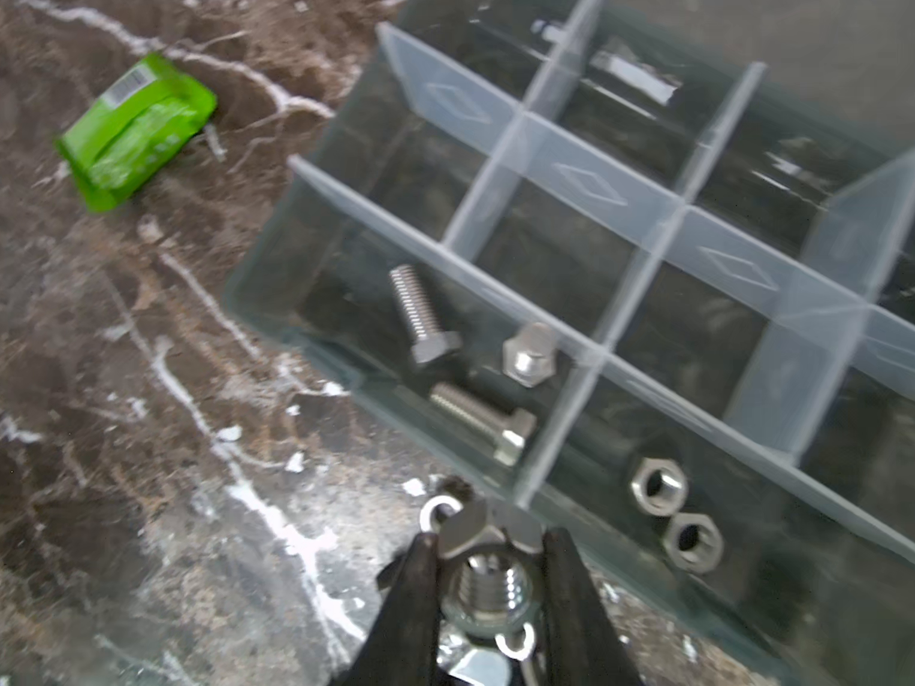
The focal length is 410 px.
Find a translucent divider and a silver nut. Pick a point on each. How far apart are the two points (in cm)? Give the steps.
Translucent divider: at (455, 100), depth ≈ 18.8 cm
Silver nut: at (694, 544), depth ≈ 18.8 cm
Offset in the image plane ≈ 22.3 cm
Depth offset = 18.8 − 18.8 = 0.0 cm
Total distance = √(offset in the image plane² + depth offset²) = √(22.3² + 0.0²) = 22.3 cm
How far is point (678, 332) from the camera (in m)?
0.204
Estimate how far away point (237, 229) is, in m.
0.227
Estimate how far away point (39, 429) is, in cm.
22.0
